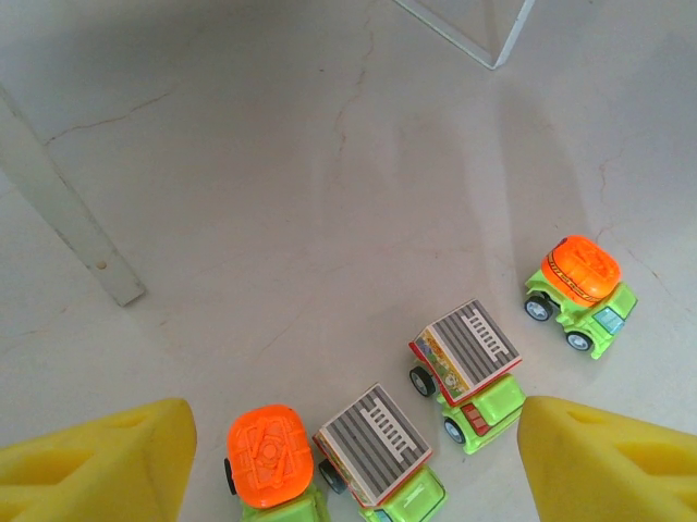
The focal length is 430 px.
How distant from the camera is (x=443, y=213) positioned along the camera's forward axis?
23.4 cm

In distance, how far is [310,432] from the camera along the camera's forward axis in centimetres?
17.0

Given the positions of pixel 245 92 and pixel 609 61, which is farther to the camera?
pixel 609 61

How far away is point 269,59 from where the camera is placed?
0.282 metres

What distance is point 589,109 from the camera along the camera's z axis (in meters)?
0.296

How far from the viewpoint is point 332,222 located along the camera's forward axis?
223 mm

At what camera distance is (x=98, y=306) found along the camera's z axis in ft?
0.609

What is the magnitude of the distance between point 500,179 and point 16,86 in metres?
0.285

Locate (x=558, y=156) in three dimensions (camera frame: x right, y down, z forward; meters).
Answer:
(0.132, -0.066, 0.268)

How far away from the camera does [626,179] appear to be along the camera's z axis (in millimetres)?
265

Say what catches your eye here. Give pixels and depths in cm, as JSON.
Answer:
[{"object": "grey ribbed-topped green truck", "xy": [376, 444], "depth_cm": 13.7}, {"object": "white table", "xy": [272, 163], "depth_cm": 23.8}, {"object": "orange-topped green truck", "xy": [270, 457], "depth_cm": 13.2}]

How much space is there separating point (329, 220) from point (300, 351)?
0.072 metres

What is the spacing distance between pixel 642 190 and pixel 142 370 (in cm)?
29.4

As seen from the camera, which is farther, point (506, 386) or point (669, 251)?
point (669, 251)

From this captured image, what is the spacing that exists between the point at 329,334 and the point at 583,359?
12.0 centimetres

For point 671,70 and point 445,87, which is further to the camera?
point 671,70

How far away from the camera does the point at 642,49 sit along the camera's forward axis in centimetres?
34.3

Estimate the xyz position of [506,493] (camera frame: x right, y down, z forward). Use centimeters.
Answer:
(6.2, 9.2, 16.8)
